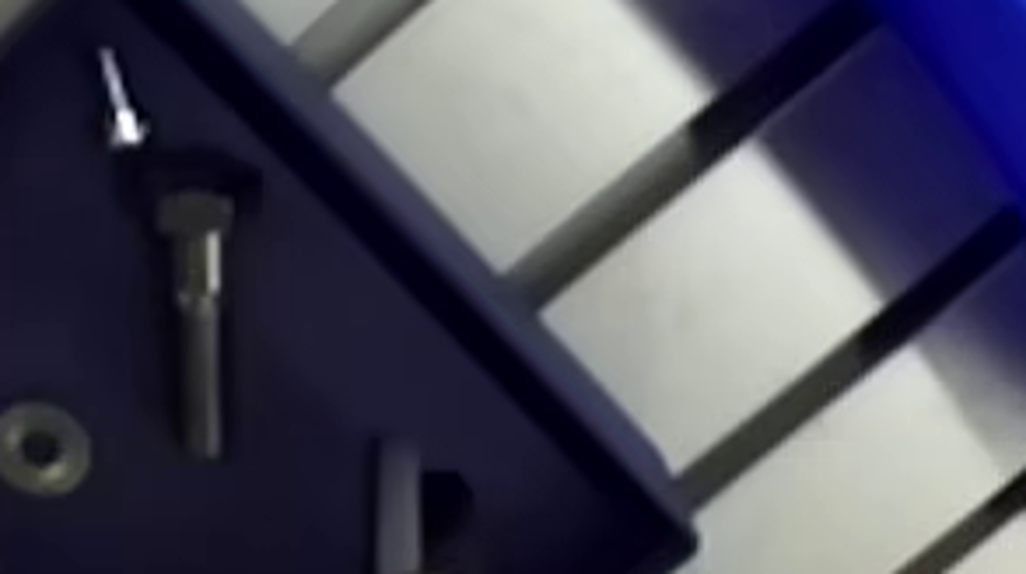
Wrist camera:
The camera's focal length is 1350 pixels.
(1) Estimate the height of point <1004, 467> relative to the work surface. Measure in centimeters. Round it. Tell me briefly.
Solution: It's 0 cm up.
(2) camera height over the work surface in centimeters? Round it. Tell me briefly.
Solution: It's 20 cm up.
